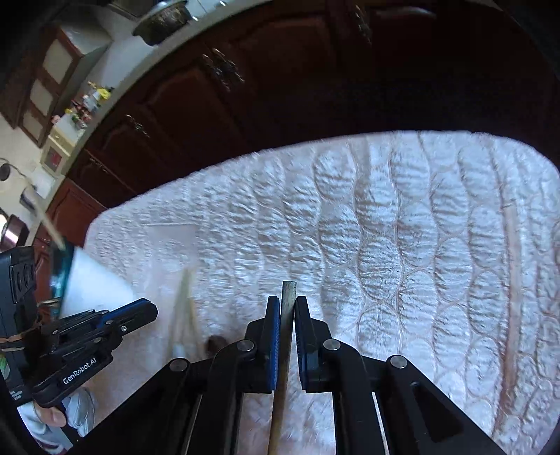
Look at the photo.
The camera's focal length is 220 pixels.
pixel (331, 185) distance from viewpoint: 15.2 cm.
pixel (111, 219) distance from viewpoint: 30.4 cm.
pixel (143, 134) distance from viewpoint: 64.4 cm.
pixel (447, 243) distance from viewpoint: 11.7 cm.
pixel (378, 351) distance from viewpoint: 12.6 cm.
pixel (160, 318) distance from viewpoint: 21.4 cm.
